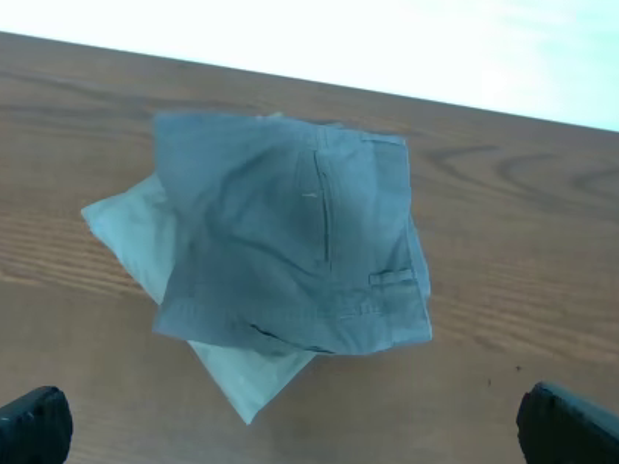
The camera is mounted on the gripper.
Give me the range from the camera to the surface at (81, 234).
53 cm from the camera.

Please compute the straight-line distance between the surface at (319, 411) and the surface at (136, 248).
Estimated: 24 cm.

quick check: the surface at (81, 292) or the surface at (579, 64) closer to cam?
Should be the surface at (81, 292).

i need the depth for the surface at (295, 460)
That's 44 cm.

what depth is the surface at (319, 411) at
It's 47 cm away.

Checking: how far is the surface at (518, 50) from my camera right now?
Roughly 61 cm from the viewpoint.

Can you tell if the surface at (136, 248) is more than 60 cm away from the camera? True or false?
False.

